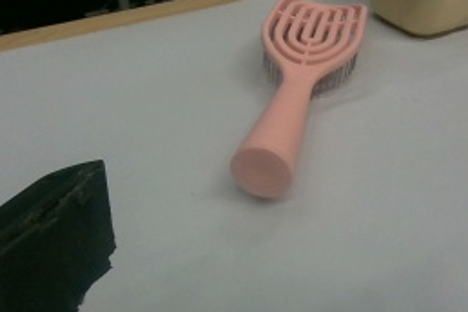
If the hand sits mid-frame, which side of it, right or left, has less room to spare because of the hairbrush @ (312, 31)?
right
Which way, right or left, should you tell someone standing behind the camera and facing the same way to turn so the hairbrush is straight ahead?
right
